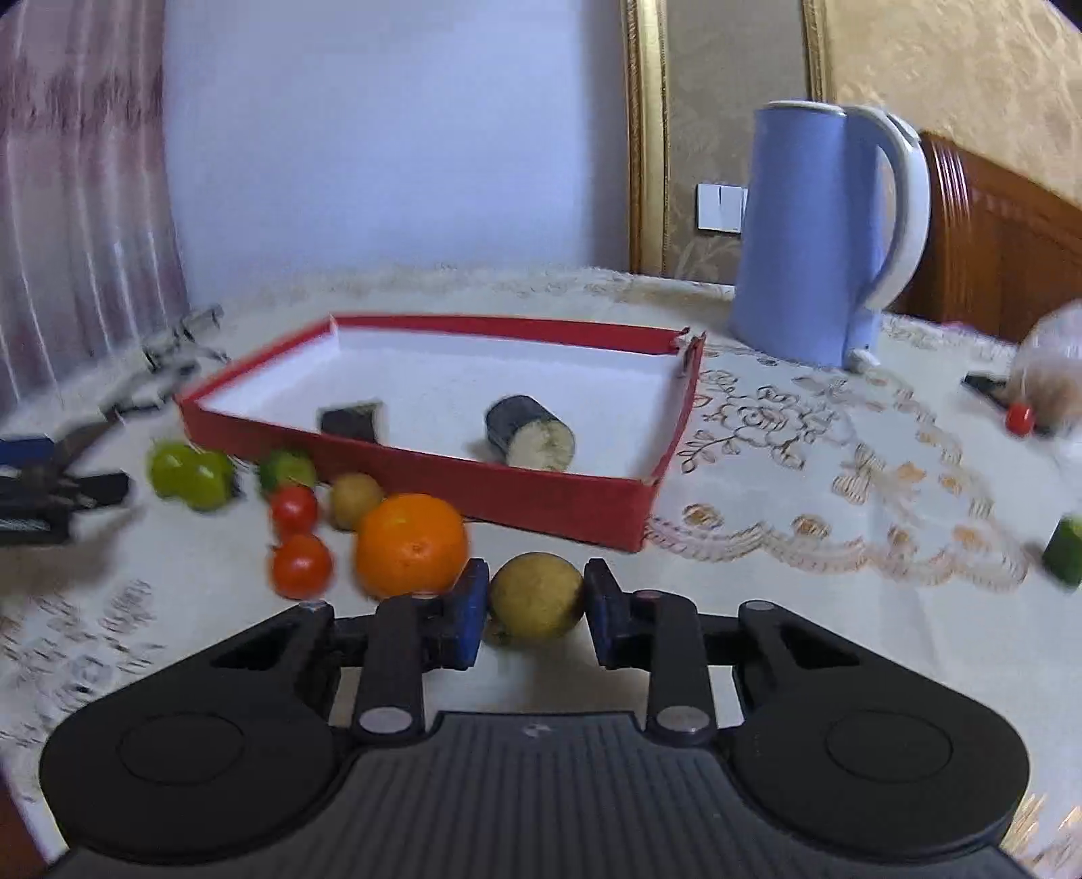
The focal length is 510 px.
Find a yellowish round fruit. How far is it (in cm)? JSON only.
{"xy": [535, 596], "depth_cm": 12.0}
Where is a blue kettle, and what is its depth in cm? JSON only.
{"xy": [817, 282], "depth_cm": 35.2}
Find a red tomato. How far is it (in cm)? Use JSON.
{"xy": [302, 566], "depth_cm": 17.4}
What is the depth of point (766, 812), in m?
0.039
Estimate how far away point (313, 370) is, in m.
0.396
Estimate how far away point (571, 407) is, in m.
0.314
